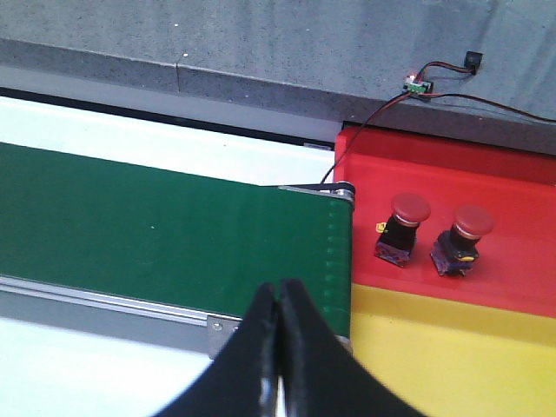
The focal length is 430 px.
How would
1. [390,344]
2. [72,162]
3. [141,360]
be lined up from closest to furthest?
[141,360], [390,344], [72,162]

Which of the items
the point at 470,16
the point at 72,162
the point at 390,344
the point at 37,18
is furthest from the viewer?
the point at 470,16

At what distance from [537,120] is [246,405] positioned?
56.2 cm

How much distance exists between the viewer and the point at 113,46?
55.3 cm

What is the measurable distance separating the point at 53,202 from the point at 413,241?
34.8 cm

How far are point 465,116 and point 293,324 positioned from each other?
1.640ft

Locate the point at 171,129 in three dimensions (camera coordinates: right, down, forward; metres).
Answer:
(-0.144, -0.097, 0.598)

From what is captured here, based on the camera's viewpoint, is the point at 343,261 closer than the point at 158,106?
Yes

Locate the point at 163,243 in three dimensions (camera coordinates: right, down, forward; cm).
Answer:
(-9.7, 3.9, 37.2)

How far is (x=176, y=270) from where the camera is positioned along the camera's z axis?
0.354 meters

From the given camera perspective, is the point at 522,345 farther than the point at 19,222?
Yes

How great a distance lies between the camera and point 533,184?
22.56 inches

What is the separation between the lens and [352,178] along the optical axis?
0.555 metres

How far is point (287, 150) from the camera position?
58.7cm

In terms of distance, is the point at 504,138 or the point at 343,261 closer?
the point at 343,261

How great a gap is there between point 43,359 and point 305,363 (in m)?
0.368

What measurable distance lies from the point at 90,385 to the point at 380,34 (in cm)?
59.0

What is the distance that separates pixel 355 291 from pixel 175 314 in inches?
6.69

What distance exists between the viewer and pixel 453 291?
407mm

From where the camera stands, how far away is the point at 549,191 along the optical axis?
56.7cm

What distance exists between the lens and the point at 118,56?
53.7 centimetres

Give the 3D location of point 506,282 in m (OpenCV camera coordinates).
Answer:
(0.245, 0.089, 0.457)

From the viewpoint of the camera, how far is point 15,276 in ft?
1.110
